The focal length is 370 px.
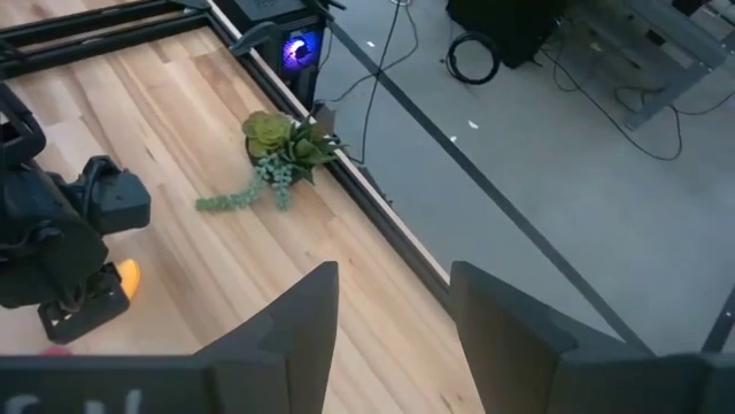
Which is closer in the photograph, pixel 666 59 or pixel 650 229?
pixel 650 229

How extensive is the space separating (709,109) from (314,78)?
2978 mm

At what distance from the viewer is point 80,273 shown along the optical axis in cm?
24.6

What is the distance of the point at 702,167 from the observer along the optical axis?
229.8 cm

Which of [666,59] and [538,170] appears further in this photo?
[666,59]

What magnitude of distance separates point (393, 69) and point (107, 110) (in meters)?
1.71

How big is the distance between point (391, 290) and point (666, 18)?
2419 millimetres

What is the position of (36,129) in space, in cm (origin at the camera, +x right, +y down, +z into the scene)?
(-20.6, -5.0, 23.1)

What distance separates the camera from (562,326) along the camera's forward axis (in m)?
0.07

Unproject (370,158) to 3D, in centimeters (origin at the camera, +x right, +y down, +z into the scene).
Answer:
(2.7, -23.3, 171.7)

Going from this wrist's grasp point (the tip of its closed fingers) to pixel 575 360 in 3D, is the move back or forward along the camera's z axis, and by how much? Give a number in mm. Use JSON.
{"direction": "back", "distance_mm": 54}

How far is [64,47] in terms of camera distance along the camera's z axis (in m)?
0.55

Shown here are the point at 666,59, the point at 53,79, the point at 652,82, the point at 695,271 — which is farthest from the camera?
the point at 652,82

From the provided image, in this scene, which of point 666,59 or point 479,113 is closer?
point 479,113

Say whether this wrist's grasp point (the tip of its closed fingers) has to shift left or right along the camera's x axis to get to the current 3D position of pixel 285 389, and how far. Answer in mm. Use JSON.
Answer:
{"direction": "left", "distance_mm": 23}

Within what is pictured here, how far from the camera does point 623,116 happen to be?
235.5 cm

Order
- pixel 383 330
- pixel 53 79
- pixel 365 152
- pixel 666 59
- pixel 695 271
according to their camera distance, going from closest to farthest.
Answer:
pixel 383 330 < pixel 53 79 < pixel 365 152 < pixel 695 271 < pixel 666 59

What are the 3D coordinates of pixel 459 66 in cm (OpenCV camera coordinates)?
(56.0, -83.6, 217.5)

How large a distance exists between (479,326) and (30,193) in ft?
0.87

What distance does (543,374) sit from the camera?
0.06m

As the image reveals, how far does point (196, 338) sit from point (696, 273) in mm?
2387

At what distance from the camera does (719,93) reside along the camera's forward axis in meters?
2.76

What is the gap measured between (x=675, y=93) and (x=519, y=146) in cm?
103.1

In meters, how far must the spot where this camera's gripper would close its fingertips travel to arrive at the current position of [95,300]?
0.29

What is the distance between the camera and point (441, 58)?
86.09 inches

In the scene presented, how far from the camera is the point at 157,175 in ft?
1.67

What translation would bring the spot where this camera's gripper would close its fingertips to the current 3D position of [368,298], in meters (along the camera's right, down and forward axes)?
(-0.006, 0.102, 0.393)
